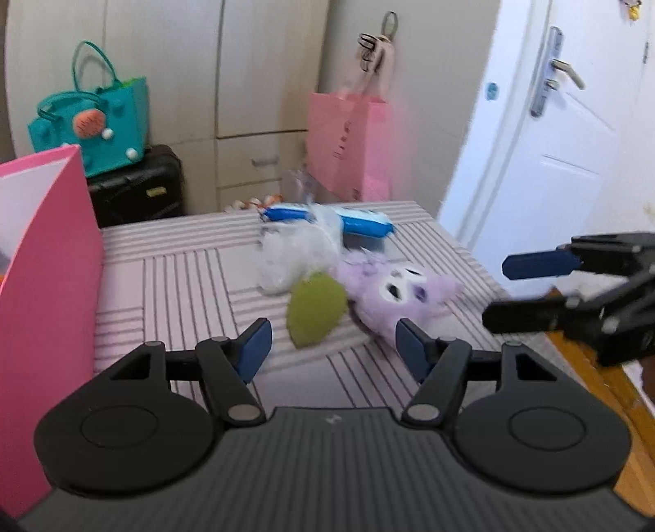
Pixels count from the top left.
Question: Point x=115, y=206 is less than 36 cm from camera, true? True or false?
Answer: false

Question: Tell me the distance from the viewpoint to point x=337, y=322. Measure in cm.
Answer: 21.6 cm

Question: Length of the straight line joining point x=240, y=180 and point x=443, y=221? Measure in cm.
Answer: 74.1 cm

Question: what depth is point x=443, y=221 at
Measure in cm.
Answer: 62.2 cm

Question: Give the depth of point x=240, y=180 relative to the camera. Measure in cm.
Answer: 105.4 cm

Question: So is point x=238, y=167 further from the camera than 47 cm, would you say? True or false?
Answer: true

